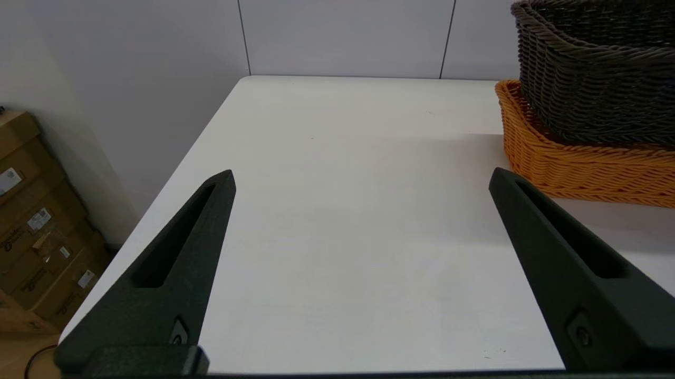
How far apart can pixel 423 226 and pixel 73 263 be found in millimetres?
1169

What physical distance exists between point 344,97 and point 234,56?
246 millimetres

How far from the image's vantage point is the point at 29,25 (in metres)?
0.669

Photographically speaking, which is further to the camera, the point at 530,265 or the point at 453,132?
the point at 453,132

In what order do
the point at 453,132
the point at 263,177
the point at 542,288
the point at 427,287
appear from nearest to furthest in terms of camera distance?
the point at 542,288 < the point at 427,287 < the point at 263,177 < the point at 453,132

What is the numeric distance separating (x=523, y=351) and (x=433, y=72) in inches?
22.44

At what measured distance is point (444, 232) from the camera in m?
0.386

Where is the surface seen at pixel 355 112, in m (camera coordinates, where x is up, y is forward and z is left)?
(0.142, 0.594, -0.022)

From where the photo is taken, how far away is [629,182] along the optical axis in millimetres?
389

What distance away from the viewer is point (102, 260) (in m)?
1.184

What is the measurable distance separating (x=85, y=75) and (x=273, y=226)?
657mm

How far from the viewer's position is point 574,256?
0.080 meters

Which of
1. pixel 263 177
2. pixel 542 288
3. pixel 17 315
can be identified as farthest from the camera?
pixel 17 315

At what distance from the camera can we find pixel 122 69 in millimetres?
711

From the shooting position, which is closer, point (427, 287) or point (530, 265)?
point (530, 265)

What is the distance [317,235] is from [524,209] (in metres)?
0.290

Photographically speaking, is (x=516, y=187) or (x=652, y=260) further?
(x=652, y=260)

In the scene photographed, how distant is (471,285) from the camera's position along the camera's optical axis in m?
0.334

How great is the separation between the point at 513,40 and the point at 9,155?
1170 millimetres

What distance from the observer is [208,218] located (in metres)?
0.095

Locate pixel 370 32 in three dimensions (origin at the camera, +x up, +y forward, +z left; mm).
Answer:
(310, 649, -54)

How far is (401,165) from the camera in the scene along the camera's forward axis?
481mm

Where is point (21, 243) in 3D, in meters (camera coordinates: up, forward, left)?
(-0.129, 0.881, 0.840)
